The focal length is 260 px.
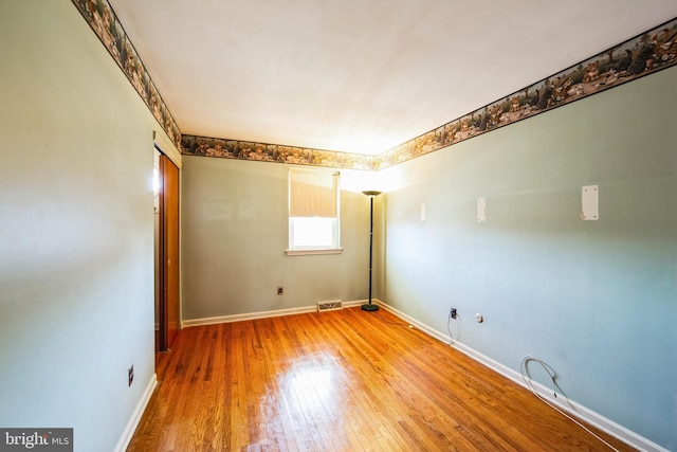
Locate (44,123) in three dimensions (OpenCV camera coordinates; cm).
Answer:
(-108, -38, 95)

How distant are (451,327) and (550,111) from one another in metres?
2.36

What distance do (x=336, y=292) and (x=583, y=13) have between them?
12.9 feet

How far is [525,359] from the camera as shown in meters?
2.29

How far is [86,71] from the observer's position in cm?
123

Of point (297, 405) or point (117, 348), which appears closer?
point (117, 348)

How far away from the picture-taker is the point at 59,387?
1.04 meters

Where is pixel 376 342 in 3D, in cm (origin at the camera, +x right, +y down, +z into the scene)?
(45, 140, 312)

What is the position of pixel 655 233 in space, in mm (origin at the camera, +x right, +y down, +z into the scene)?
(1954, 46, 1596)

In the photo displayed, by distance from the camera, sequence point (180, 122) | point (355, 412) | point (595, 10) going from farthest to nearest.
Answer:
1. point (180, 122)
2. point (355, 412)
3. point (595, 10)

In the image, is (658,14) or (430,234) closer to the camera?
(658,14)

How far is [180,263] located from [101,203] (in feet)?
7.67

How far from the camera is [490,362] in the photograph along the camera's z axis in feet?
8.50

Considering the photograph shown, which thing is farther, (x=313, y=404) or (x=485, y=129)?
(x=485, y=129)

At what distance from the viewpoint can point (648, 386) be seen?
5.34 ft

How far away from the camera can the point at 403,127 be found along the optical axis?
3.21 metres

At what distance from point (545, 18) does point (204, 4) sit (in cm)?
193

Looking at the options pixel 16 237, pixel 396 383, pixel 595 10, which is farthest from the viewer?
pixel 396 383

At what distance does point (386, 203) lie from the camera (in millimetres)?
4355

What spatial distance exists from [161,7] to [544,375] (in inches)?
146

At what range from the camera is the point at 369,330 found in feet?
11.3

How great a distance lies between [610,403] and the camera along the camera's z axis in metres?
1.78

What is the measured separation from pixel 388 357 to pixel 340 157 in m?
3.04
